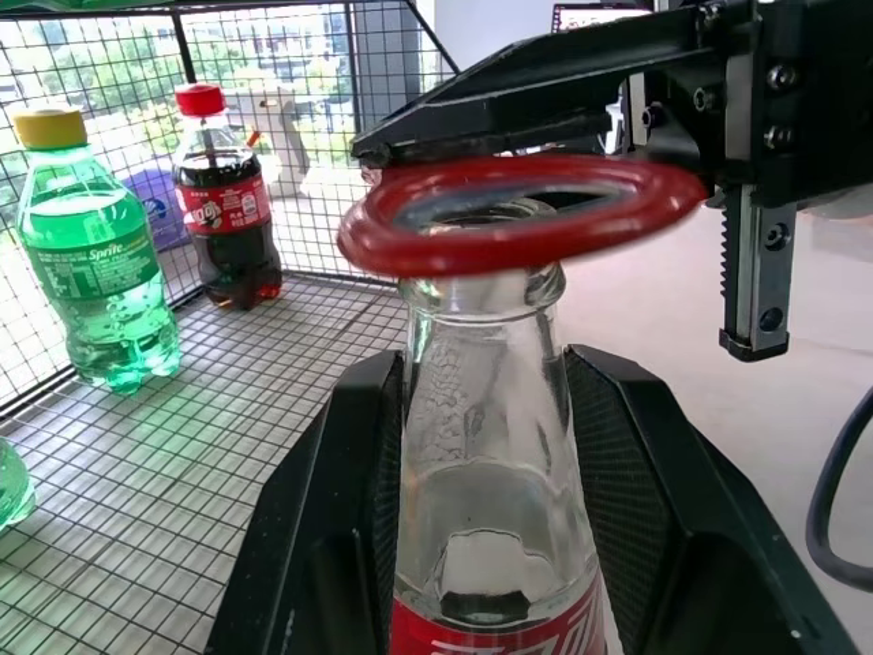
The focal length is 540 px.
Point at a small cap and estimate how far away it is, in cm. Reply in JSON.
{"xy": [49, 128], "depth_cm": 26.1}
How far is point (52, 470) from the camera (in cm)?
27.3
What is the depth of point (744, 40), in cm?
9.3
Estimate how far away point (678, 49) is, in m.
0.098
